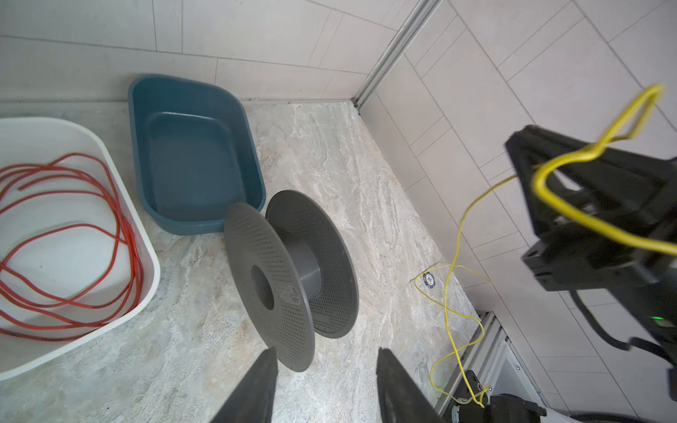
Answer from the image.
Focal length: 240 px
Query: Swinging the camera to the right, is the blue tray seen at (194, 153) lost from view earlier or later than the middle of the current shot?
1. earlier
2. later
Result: 1.
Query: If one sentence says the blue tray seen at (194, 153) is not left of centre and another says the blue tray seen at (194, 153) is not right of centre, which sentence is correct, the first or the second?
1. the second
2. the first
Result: 1.
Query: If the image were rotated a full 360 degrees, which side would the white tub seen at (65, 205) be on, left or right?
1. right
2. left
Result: 2.
